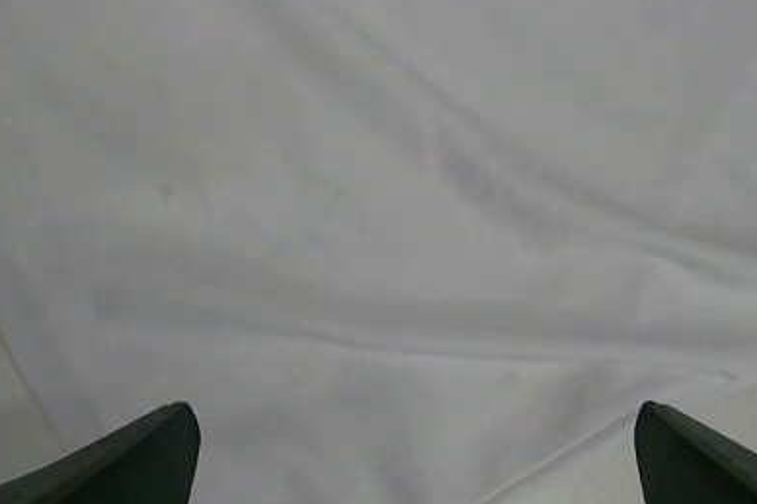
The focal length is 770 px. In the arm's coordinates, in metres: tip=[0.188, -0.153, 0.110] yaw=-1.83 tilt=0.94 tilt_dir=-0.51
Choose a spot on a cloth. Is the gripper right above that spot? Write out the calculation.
Cloth: at (410, 163)
Where the gripper would land: (310, 389)
Offset right in the image ≈ 0.034 m
Offset up in the image ≈ 0.076 m
Image right, in the arm's axes = (cos(yaw), sin(yaw)) = (cos(-1.83), sin(-1.83)) = (-0.256, -0.967)
Image up, in the arm's axes = (-sin(yaw), cos(yaw)) = (0.967, -0.256)
Move = offset right × image right + offset up × image up = 0.034 × (-0.256, -0.967) + 0.076 × (0.967, -0.256) = (0.065, -0.052) m
Target = tip + move = (0.188, -0.153) + (0.065, -0.052) = (0.253, -0.205) m
Distance to move = √(0.065² + (-0.052)²) = 0.083 m
Lined up (within 0.02 m)? 0.083 ≥ 0.02, so no
